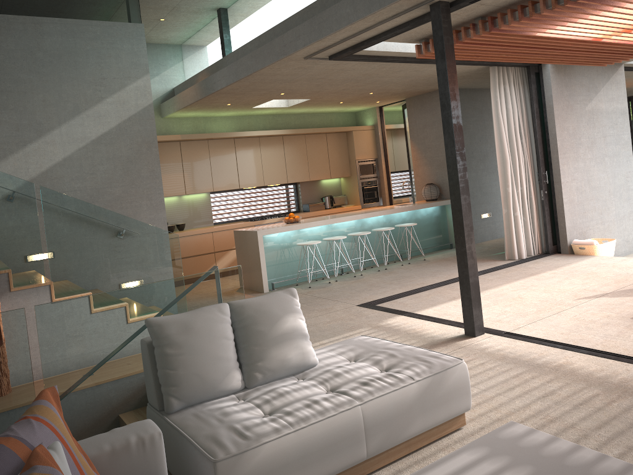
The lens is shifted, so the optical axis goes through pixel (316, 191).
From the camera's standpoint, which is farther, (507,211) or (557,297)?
(507,211)

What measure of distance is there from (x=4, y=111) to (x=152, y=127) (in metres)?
1.67

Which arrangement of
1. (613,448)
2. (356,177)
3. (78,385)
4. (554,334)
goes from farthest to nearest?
1. (356,177)
2. (554,334)
3. (78,385)
4. (613,448)

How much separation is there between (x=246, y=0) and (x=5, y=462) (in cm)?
714

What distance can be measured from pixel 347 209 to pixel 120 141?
18.0 ft

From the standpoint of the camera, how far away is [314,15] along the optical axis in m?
6.11

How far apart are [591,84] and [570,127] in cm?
99

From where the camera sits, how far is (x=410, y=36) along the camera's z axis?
5869 millimetres

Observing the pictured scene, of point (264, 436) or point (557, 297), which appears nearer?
point (264, 436)

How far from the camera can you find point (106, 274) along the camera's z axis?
213 inches

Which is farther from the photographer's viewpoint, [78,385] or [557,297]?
[557,297]

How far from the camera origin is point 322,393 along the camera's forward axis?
116 inches

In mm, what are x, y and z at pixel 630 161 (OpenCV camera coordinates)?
(5445, -528, 9462)

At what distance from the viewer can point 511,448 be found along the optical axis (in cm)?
241

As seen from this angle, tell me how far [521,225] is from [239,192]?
529cm

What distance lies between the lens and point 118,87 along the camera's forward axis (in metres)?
6.86

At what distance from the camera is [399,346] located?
3514mm

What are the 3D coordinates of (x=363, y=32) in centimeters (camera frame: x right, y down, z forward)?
(46, -158, 542)

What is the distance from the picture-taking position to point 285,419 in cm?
260

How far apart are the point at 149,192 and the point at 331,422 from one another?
5044mm

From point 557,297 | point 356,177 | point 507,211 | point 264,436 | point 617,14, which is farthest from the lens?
point 356,177

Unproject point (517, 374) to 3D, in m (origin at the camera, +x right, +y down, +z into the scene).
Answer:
(1.42, 1.29, 3.86)

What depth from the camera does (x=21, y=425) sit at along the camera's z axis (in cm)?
185
